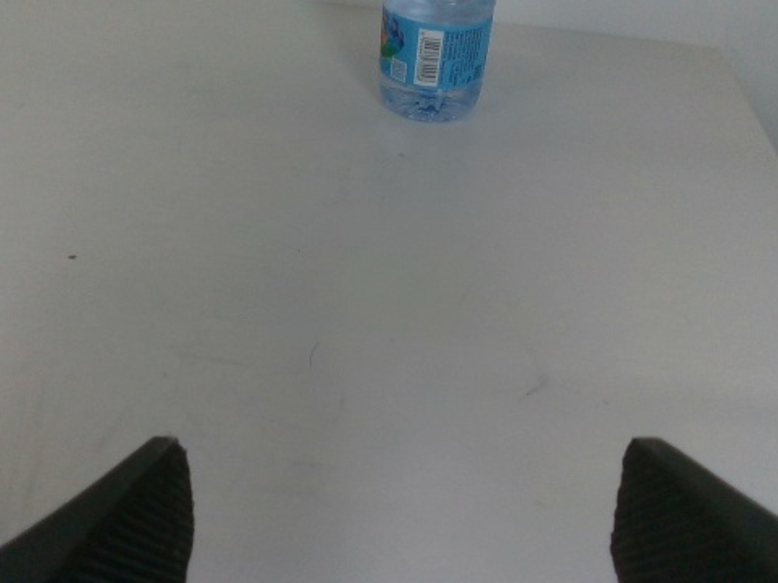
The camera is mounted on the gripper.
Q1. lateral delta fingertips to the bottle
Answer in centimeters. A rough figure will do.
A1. 3 centimeters right

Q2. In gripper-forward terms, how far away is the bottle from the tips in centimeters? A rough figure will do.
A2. 36 centimeters

